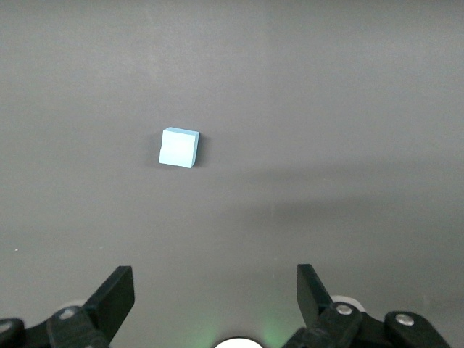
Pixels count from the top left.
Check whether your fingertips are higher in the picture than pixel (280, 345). yes
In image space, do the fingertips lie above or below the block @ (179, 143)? below
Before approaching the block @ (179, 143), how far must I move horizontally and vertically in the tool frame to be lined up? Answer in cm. 8.7 cm left, 9.3 cm up
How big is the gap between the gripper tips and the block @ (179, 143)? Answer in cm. approximately 36.4 cm
